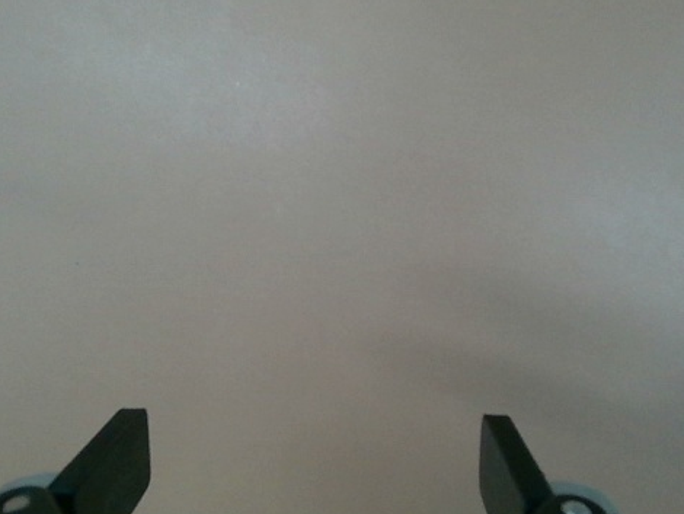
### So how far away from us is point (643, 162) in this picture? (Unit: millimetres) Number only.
571

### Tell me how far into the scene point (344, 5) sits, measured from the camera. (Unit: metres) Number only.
0.561

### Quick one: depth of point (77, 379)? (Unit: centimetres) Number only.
62.6

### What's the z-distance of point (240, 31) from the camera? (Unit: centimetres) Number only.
56.9

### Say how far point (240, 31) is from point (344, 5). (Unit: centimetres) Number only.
10.9

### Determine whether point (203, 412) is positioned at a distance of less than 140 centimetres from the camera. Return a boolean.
True

